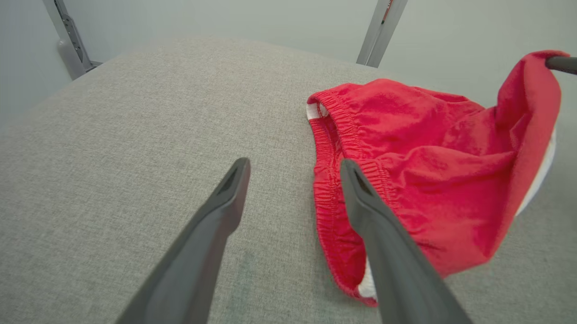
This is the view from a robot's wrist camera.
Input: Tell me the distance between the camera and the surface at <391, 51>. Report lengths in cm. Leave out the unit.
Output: 67.7
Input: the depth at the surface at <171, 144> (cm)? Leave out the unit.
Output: 20.4
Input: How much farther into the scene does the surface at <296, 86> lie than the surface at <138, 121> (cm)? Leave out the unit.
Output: 7.8
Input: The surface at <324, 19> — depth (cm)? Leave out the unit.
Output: 63.9
